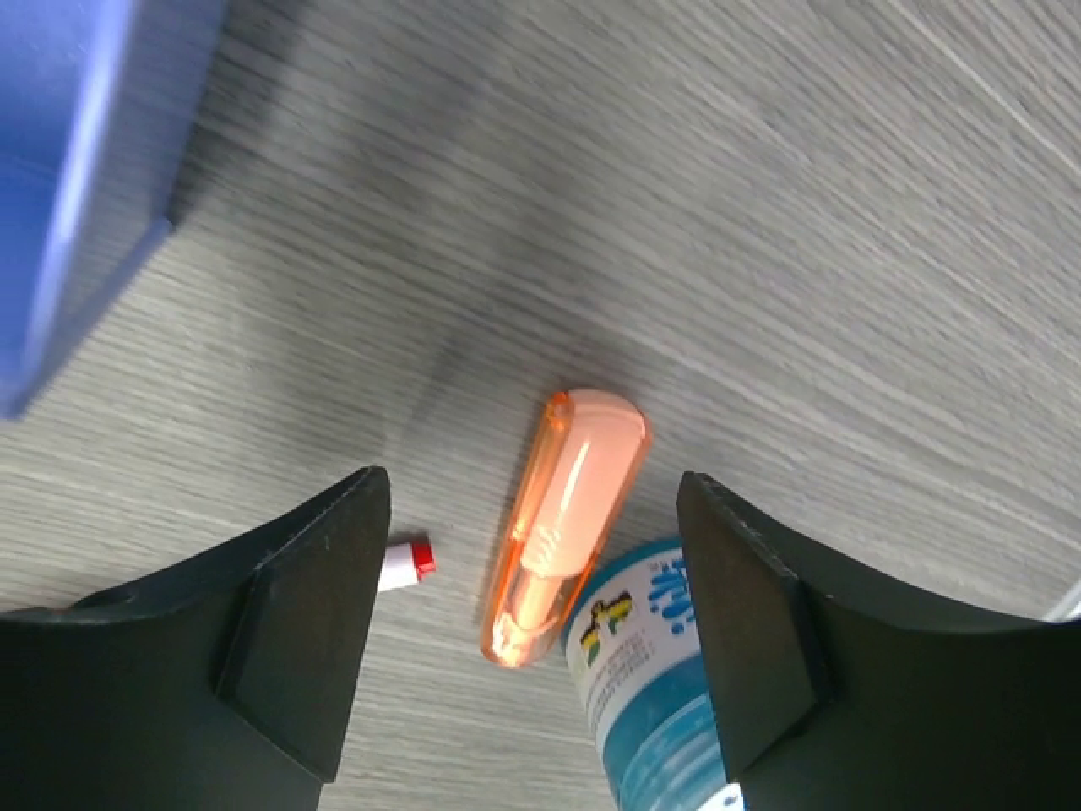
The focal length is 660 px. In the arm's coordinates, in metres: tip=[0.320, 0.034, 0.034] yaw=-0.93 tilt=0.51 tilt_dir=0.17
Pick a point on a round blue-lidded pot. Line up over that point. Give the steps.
Round blue-lidded pot: at (632, 649)
Spot straight below the gripper: (511, 443)
Error right in the image ≈ 0.025 m
Error up in the image ≈ -0.047 m
Image right, in the arm's axes = (cos(yaw), sin(yaw)) = (cos(-0.93), sin(-0.93)) = (0.598, -0.802)
Image up, in the arm's axes = (-sin(yaw), cos(yaw)) = (0.802, 0.598)
Move = error right · image right + error up · image up = 0.025 · (0.598, -0.802) + (-0.047) · (0.802, 0.598) = (-0.023, -0.048) m
Target = tip + move = (0.320, 0.034) + (-0.023, -0.048) = (0.297, -0.014) m
Length of the move = √((-0.023)² + (-0.048)²) = 0.053 m
Lined up already (within 0.02 m)? 0.053 ≥ 0.02, so no
